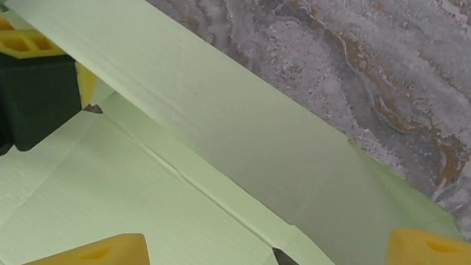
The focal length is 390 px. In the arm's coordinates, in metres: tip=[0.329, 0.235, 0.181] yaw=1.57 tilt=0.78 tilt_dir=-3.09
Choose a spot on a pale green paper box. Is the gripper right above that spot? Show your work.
Pale green paper box: at (289, 172)
Spot straight below the gripper: (280, 243)
Error right in the image: about 0.006 m
Error up in the image: about 0.023 m
Image right, in the arm's axes = (cos(yaw), sin(yaw)) = (cos(1.57), sin(1.57)) = (0.001, 1.000)
Image up, in the arm's axes = (-sin(yaw), cos(yaw)) = (-1.000, 0.001)
Move = error right * image right + error up * image up = 0.006 * (0.001, 1.000) + 0.023 * (-1.000, 0.001) = (-0.023, 0.006) m
New position = tip + move = (0.329, 0.235) + (-0.023, 0.006) = (0.306, 0.241) m
Distance to move = sqrt((-0.023)^2 + 0.006^2) = 0.024 m
Lined up (within 0.02 m)? 0.024 >= 0.02, so no
